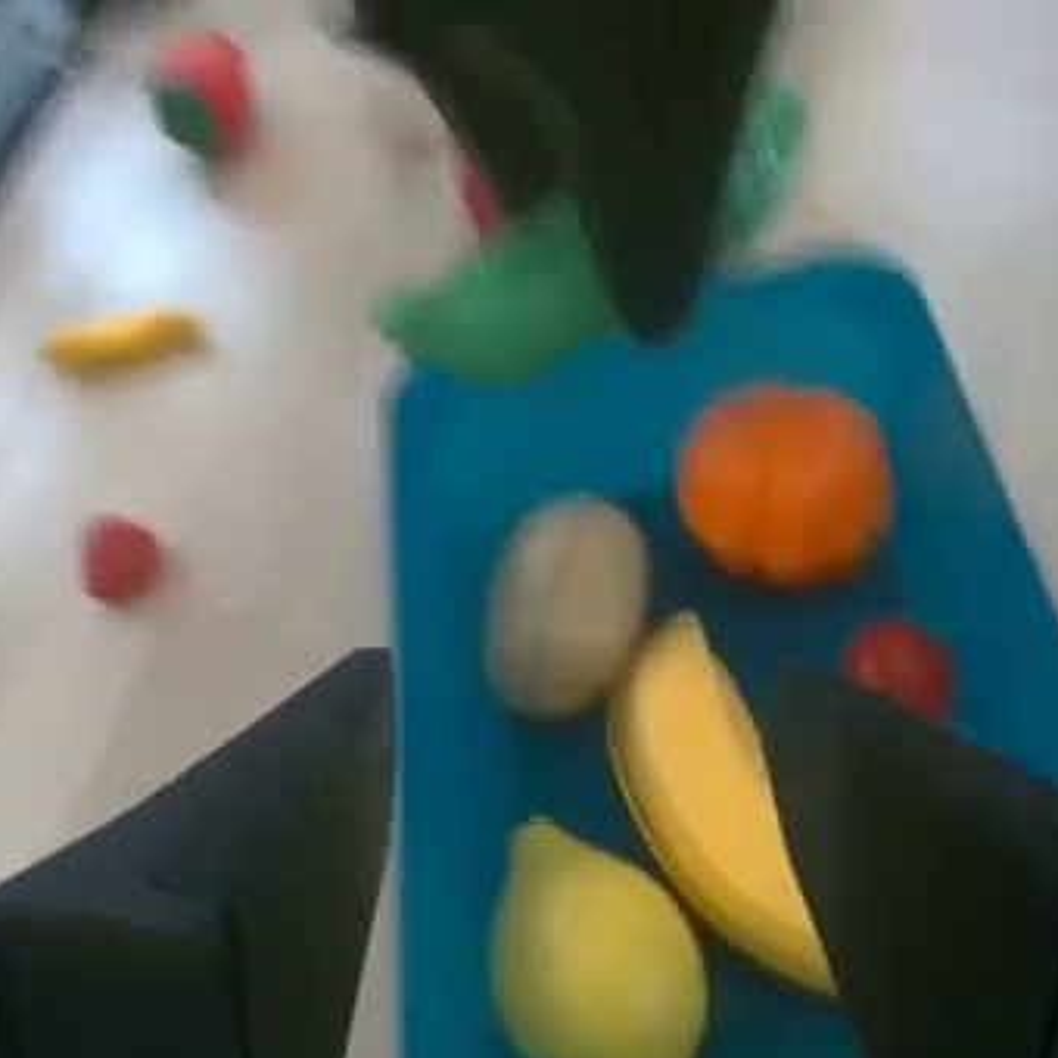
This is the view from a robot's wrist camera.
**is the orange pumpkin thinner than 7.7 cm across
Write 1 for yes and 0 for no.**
1

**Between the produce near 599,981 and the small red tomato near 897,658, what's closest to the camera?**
The produce

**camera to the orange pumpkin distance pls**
Approximately 24.1 cm

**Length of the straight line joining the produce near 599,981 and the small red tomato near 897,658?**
Approximately 10.2 cm

